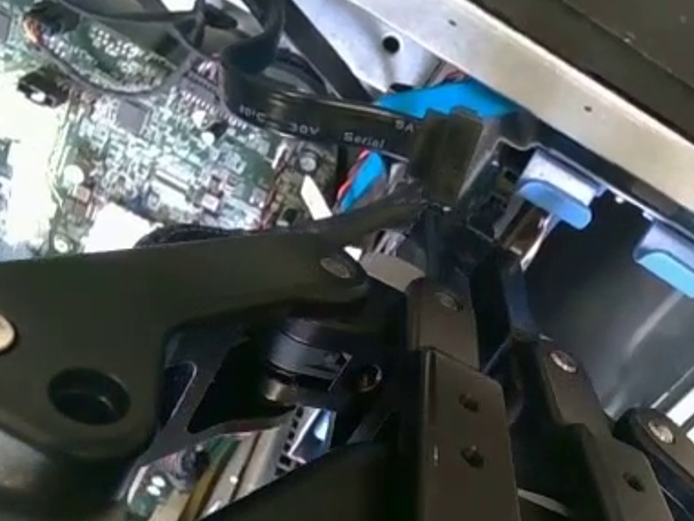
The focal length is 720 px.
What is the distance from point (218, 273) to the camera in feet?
0.333

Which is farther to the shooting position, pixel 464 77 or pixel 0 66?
pixel 0 66

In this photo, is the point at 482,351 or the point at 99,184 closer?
the point at 482,351

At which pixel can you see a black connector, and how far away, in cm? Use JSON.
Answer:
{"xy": [449, 149], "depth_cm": 11.2}

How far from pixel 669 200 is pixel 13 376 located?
11.6cm

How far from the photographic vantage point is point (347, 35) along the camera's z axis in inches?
7.73

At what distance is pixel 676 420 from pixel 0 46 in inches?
11.40

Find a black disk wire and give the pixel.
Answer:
(304, 126)

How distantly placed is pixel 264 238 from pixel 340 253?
0.045 feet

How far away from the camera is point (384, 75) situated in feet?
0.657

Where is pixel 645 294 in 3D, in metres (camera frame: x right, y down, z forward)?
(0.085, 0.010, 0.197)

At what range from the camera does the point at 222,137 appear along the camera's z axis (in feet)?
1.011

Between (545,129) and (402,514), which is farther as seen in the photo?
(545,129)

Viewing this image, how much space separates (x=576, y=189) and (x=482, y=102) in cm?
2.9

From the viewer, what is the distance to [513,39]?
122 millimetres

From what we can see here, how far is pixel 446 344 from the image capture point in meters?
0.115

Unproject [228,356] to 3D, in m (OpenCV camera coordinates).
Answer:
(-0.017, 0.014, 0.109)

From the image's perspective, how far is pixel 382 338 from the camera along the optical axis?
11.4cm

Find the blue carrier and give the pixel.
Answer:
[429,102]

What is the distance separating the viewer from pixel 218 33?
285mm
